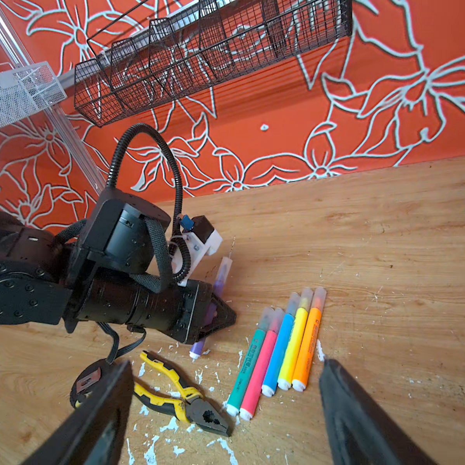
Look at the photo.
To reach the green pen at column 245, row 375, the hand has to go right.
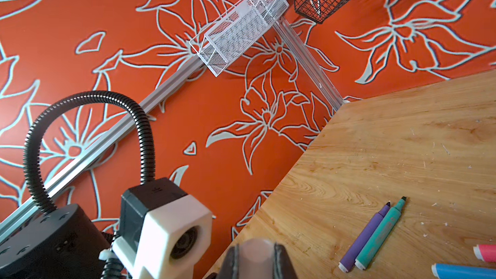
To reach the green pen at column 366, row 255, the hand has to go right.
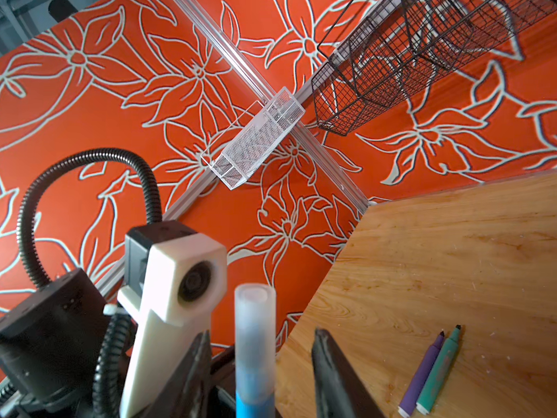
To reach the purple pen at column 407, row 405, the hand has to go right.
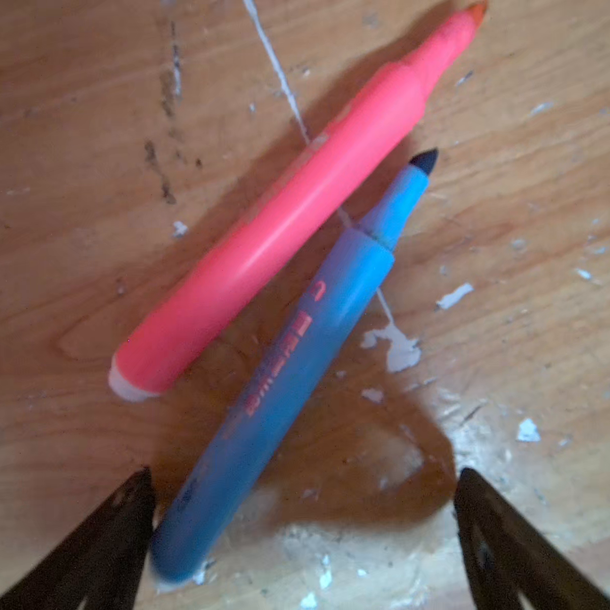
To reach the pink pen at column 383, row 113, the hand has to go right.
